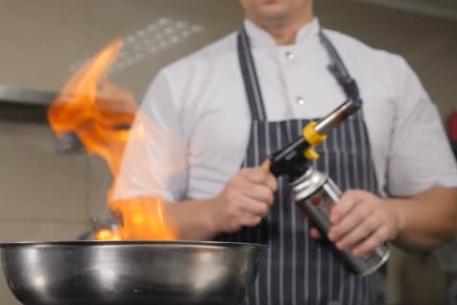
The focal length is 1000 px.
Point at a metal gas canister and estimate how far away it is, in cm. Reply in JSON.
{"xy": [319, 212], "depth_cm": 141.2}
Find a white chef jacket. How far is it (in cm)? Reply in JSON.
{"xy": [292, 89], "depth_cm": 161.8}
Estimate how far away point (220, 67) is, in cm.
165.1
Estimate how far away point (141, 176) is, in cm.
159.4
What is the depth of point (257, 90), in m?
1.599
